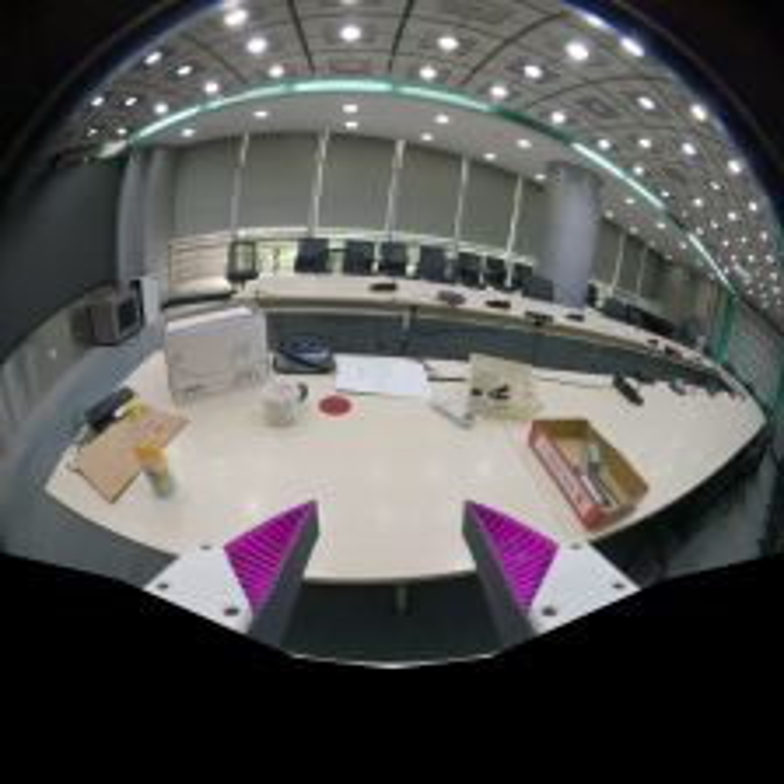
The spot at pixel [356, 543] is 0.0 cm above the work surface.
